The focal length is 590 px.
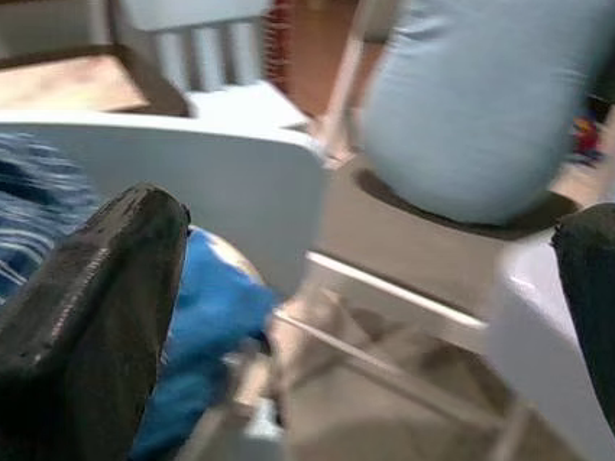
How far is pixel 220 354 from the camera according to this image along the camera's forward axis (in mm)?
368

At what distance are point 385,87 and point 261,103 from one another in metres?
0.579

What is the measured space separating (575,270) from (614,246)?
1.3 cm

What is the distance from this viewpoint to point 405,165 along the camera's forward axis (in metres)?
0.836

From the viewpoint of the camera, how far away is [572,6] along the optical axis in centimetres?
72.1

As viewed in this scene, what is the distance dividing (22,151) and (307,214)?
249mm

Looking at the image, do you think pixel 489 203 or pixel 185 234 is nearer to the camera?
pixel 185 234

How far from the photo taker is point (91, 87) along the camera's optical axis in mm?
1097

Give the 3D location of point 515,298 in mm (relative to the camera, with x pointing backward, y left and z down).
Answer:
(-221, -78, 26)

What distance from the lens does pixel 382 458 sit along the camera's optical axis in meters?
0.968

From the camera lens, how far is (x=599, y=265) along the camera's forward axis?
8.7 cm

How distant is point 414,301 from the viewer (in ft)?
2.315

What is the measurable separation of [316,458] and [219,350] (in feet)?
2.211

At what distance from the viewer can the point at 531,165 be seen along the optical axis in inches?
30.38

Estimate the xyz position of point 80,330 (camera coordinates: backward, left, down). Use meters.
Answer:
(-0.065, 0.025, 0.011)

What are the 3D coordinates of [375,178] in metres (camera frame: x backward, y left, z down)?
(-0.905, -0.105, -0.080)

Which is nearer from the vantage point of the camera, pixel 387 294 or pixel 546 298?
pixel 546 298

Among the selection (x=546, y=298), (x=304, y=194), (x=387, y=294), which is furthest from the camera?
(x=387, y=294)

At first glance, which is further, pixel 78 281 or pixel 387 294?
pixel 387 294

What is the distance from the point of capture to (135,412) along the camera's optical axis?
3.35 inches

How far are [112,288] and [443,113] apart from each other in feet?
2.561

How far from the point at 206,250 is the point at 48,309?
0.358 metres

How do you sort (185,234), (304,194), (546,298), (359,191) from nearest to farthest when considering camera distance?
(185,234) → (546,298) → (304,194) → (359,191)
